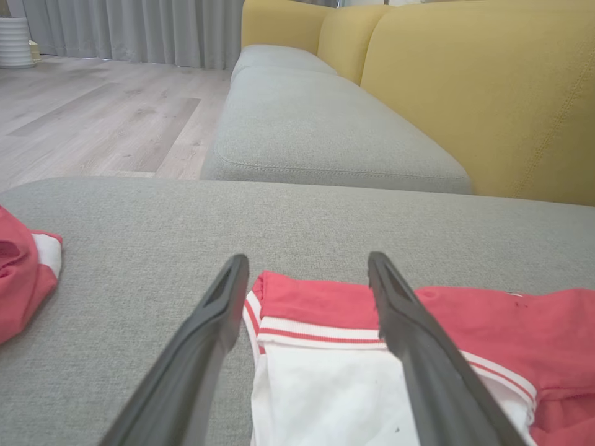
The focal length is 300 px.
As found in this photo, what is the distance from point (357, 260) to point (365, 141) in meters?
0.433

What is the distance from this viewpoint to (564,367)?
168 mm

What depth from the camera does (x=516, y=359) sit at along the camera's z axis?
0.166 meters

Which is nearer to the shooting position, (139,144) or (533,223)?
(533,223)

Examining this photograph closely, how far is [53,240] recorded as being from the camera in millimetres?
244

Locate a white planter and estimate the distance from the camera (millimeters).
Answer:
(8, 39), 2403 millimeters

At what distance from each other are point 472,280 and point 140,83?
285.9 centimetres

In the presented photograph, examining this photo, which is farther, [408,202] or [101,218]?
[408,202]

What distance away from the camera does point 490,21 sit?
2.259 ft

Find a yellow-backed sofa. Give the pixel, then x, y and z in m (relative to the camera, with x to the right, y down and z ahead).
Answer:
[529, 93], at (0.445, -0.250, 0.562)

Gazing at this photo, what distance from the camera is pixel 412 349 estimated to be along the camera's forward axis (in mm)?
69

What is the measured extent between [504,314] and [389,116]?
0.772 meters

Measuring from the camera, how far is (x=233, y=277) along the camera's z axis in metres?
0.090

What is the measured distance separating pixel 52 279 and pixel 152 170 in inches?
43.76

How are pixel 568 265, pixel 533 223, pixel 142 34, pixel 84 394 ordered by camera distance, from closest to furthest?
pixel 84 394
pixel 568 265
pixel 533 223
pixel 142 34

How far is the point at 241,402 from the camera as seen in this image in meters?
0.164

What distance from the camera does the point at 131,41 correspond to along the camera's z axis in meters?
3.180

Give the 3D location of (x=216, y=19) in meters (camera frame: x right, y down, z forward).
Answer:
(-0.828, -2.093, 3.168)

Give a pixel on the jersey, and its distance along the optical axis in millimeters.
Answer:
(590,334), 195 millimeters

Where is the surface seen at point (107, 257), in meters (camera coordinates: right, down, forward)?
(-0.157, 0.029, 0.251)
